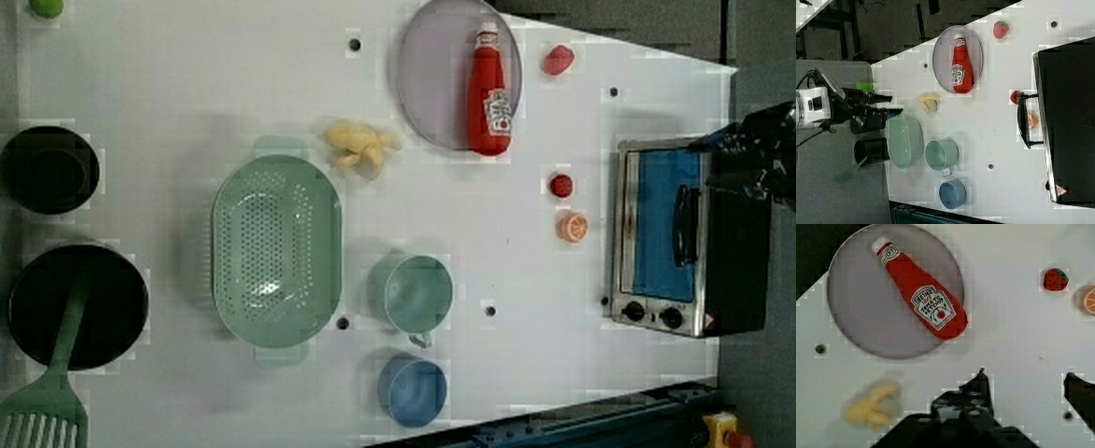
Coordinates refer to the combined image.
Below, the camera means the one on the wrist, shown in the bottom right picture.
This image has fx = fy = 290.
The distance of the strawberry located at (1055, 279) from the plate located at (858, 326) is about 14.5 in.
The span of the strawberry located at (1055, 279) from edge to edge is 1.8 in.
